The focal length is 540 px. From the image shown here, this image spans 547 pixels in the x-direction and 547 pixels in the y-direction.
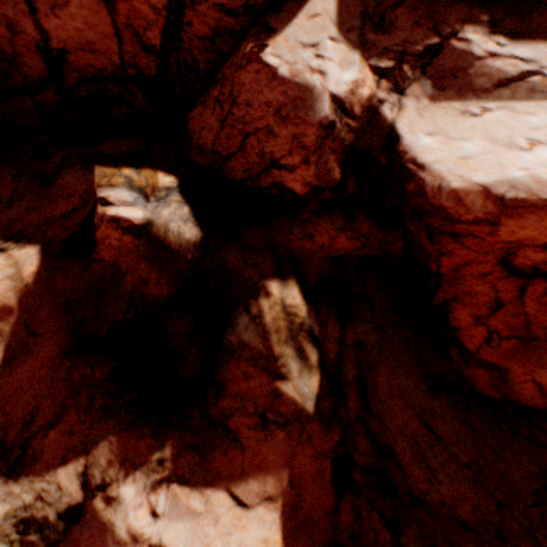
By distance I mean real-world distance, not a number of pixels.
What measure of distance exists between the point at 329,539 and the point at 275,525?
1.15 metres

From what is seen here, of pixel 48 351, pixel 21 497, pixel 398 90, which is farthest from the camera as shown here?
pixel 398 90

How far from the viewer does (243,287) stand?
46.7 feet

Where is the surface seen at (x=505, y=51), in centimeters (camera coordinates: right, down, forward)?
(666, -659, 1655)

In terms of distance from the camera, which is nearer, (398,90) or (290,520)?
(290,520)

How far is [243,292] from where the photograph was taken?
1418cm

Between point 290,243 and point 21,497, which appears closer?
point 21,497

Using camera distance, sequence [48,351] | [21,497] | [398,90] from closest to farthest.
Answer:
[21,497] < [48,351] < [398,90]

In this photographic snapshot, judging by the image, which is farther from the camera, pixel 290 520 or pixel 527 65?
pixel 527 65

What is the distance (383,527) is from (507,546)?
2.44m

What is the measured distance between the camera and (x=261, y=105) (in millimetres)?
14938

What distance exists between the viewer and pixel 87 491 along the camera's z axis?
509 inches

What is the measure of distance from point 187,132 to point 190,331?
20.9ft

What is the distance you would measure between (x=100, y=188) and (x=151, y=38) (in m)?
6.76

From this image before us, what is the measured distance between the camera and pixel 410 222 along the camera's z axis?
14.9m

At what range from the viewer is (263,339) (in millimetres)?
13916

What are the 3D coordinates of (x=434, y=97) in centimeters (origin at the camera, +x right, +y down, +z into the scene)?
(461, -525, 1643)

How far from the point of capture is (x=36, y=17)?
16.9 meters

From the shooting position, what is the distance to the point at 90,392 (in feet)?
45.4

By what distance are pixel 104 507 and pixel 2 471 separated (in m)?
2.57

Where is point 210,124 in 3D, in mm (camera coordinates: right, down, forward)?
(-1917, -4529, 15928)

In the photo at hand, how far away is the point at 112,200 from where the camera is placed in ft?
44.5

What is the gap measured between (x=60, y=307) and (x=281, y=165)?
7298 millimetres
